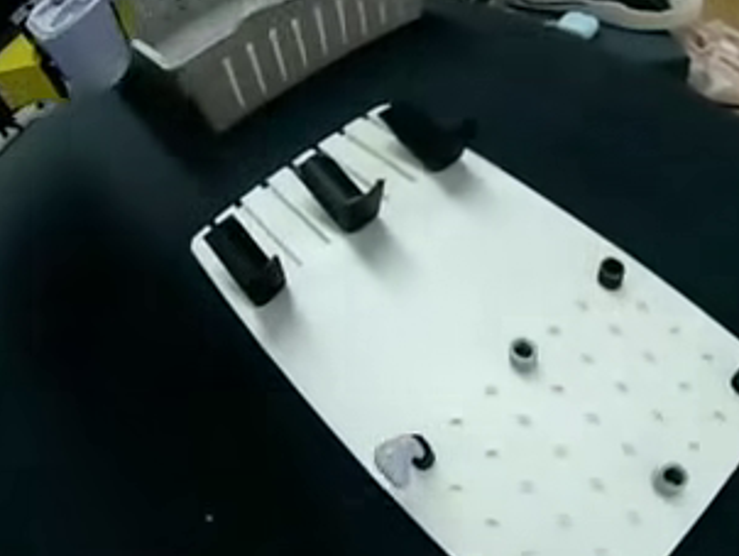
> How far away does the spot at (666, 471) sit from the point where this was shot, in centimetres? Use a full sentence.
Looking through the camera, the spot at (666, 471) is about 16.1 centimetres away.
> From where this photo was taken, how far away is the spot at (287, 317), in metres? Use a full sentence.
The z-distance from the camera to the spot at (287, 317) is 0.258 metres.
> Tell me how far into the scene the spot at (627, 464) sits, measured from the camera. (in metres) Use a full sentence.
The z-distance from the camera to the spot at (627, 464) is 0.174 metres.
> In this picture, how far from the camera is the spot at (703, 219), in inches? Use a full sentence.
The camera is separated from the spot at (703, 219) by 9.6 inches.
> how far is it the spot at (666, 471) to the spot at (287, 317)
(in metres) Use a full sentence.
The Euclidean distance from the spot at (666, 471) to the spot at (287, 317) measures 0.189 metres.
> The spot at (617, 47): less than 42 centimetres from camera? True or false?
False.
